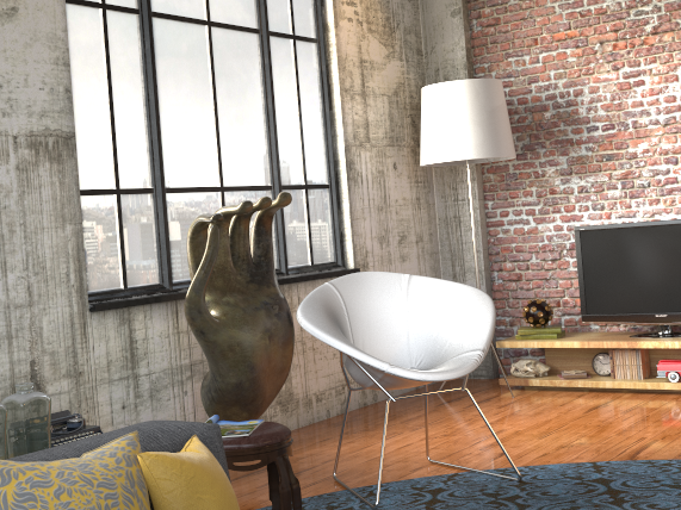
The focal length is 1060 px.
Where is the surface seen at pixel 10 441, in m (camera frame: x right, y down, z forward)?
(-1.41, 0.80, 4.46)

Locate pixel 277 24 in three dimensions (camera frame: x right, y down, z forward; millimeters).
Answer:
(-427, -1561, 7083)

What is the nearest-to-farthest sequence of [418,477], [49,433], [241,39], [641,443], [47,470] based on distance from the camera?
1. [47,470]
2. [49,433]
3. [418,477]
4. [641,443]
5. [241,39]

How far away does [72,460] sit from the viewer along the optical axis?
2084 millimetres

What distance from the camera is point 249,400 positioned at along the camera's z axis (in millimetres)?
5595

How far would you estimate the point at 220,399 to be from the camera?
18.3ft

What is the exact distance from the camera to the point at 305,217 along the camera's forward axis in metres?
7.24

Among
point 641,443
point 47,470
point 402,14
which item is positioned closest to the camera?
point 47,470

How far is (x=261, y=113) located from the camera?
690 cm

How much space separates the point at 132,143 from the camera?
5902 millimetres

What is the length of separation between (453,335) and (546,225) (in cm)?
306

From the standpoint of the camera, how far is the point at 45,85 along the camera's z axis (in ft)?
17.3

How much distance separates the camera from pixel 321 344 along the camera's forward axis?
281 inches

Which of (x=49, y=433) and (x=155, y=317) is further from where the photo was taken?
(x=155, y=317)

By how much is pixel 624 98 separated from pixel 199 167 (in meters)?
3.27

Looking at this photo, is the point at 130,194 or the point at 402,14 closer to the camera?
the point at 130,194

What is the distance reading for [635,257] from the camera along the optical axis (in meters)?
7.44

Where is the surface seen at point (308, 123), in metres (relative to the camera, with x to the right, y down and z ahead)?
(-0.23, -0.92, 7.32)

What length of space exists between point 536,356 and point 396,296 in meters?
3.06

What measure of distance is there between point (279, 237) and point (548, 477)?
2548 mm

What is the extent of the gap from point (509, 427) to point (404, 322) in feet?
4.43

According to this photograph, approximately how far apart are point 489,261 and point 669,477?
3.55 meters
